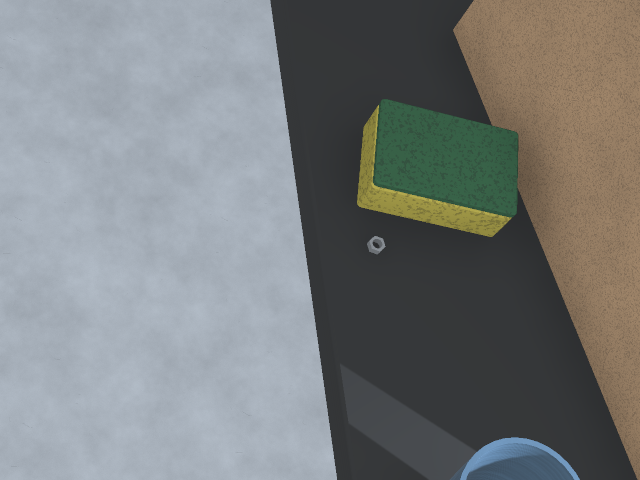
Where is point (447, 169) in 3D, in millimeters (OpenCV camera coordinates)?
(81, -45, 761)

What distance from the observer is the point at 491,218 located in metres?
0.770

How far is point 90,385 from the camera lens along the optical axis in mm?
1525

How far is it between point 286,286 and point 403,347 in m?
0.927

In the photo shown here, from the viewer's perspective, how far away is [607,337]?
2.480ft

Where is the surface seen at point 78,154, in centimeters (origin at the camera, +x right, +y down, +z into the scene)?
(-33.2, -11.8, 165.2)

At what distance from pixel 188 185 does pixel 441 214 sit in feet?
3.120

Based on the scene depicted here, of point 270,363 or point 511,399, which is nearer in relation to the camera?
point 511,399

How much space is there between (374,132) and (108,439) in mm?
856

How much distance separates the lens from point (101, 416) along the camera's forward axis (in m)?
1.513

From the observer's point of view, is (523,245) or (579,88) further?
(523,245)

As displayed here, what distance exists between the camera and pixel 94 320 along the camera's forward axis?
1562mm

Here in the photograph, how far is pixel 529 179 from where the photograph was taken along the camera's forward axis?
80.4 centimetres

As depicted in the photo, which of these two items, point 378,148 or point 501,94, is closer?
point 378,148

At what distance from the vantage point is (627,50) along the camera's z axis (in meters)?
0.689

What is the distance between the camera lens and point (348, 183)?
779mm

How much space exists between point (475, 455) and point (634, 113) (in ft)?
0.733

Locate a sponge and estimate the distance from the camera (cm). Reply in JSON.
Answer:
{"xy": [438, 168], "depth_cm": 75.9}
